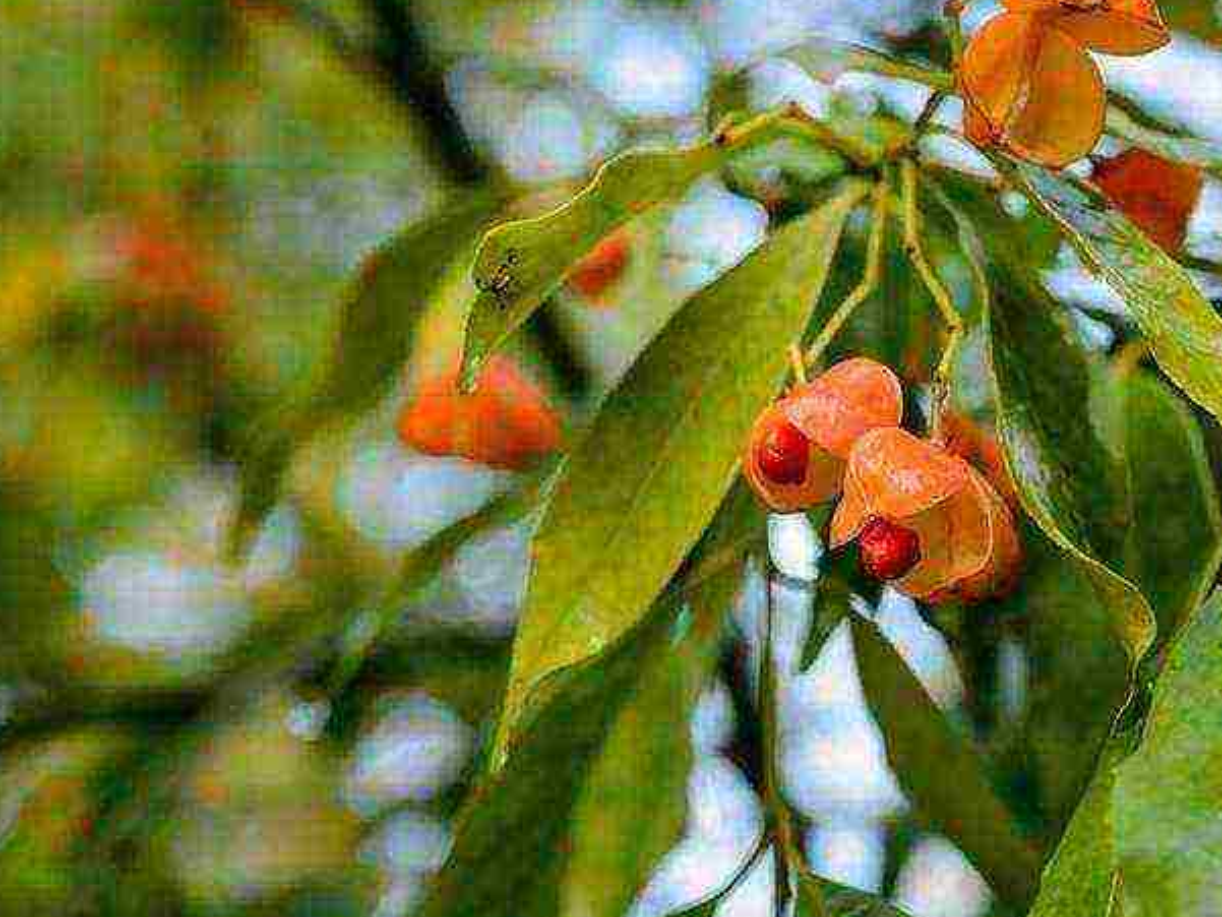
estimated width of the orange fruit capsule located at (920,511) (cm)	1.8
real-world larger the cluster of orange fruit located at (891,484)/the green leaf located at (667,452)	green leaf
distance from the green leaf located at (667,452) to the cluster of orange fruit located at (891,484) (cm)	2.8
